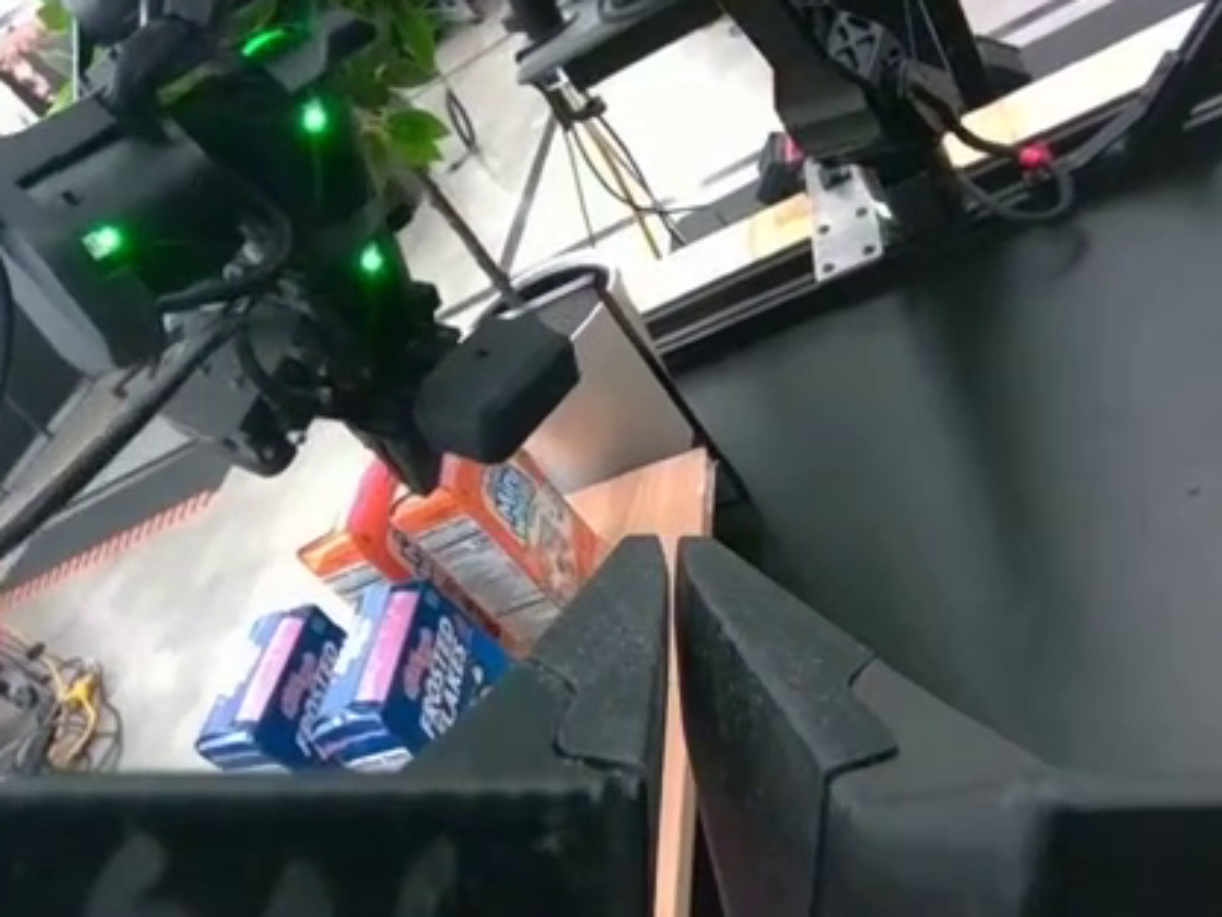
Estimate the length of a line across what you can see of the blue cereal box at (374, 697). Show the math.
Physical size ≈ 8.2 cm
Edge pixels: (323, 754), (458, 607)
Size in the image = sqrt((458 - 323)^2 + (754 - 607)^2) = 200 px
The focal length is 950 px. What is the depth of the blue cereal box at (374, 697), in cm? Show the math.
Distance = focal length * physical size / size in the image = 950 * 8.2 / 200 = 38.9 cm
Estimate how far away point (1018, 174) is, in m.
0.626
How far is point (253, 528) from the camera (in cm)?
308.7
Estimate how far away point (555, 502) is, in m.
0.544
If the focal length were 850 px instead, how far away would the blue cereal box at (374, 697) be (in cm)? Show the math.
Distance = focal length * physical size / size in the image = 850 * 8.2 / 200 = 34.8 cm
